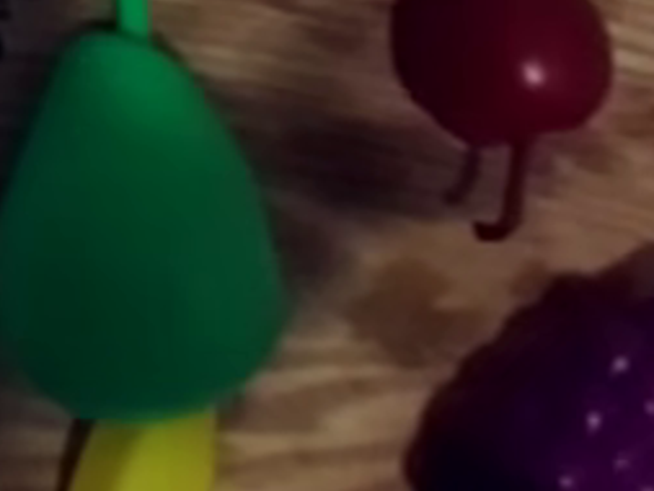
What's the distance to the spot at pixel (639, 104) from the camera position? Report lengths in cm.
Roughly 26.9 cm.
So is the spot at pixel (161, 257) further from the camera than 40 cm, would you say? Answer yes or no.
No
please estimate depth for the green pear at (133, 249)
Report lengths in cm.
19.0 cm from the camera.
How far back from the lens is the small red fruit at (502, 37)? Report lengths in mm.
Maybe 212 mm.
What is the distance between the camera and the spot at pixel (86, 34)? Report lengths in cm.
Roughly 19.9 cm.
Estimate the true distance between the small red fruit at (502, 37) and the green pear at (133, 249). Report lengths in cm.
I'd say 9.1 cm.
